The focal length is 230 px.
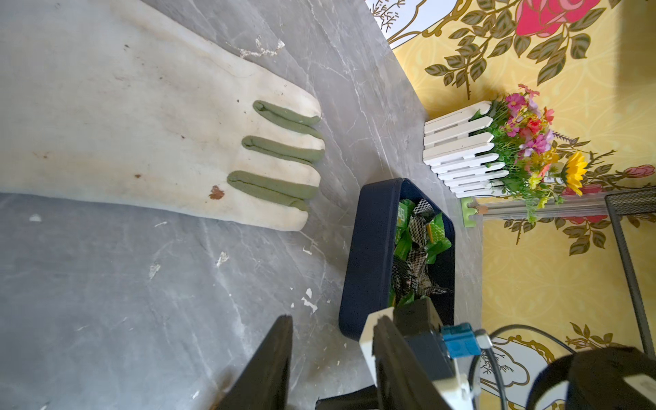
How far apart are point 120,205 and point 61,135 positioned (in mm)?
44

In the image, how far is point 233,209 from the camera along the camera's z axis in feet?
0.607

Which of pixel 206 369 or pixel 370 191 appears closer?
pixel 206 369

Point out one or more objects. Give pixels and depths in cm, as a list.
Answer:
- storage box (368, 248): 26.8 cm

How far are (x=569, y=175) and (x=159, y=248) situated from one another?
22.86 inches

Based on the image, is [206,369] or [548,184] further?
[548,184]

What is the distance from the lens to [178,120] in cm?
16.4

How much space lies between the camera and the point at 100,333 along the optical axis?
0.435 feet

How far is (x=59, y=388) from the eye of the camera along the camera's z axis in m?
0.121

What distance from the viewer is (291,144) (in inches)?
9.05

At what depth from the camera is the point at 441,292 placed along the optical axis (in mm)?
335

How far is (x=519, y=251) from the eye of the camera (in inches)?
26.94

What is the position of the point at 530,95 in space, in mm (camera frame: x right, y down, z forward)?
(321, -155, 365)

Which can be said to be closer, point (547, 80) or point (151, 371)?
point (151, 371)

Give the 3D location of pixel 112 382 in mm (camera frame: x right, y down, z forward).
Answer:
(-127, 101, 134)

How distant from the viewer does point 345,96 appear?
31.7cm

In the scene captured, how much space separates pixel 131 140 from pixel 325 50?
0.243 meters

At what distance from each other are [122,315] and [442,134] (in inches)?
20.02
